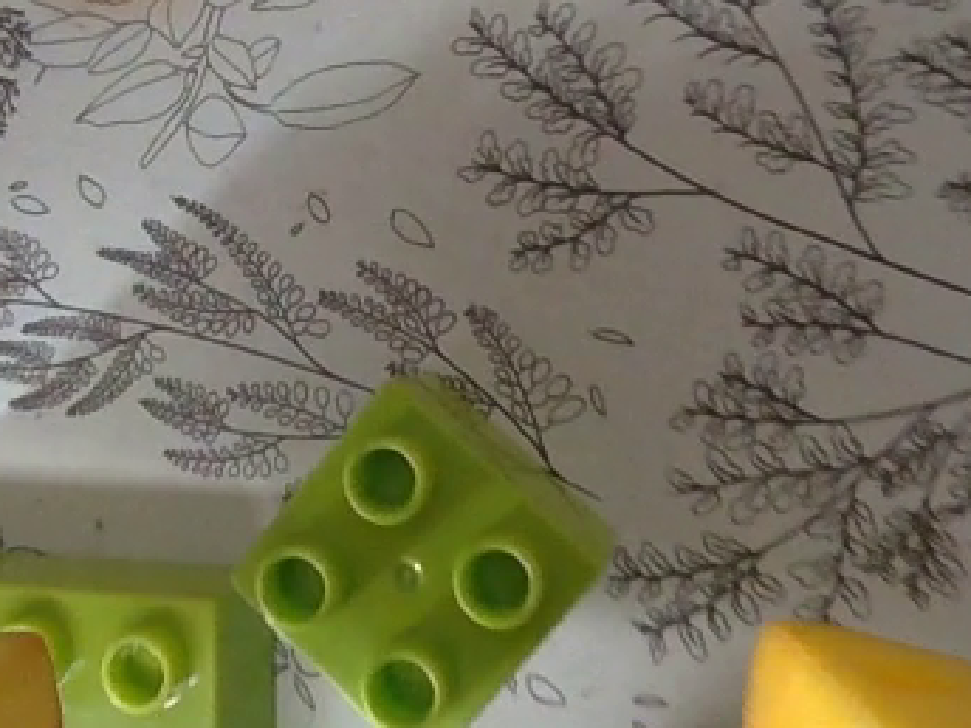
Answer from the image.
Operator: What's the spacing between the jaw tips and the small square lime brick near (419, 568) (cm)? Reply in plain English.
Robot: Right now, the small square lime brick near (419, 568) is 2.9cm from the gripper tips.
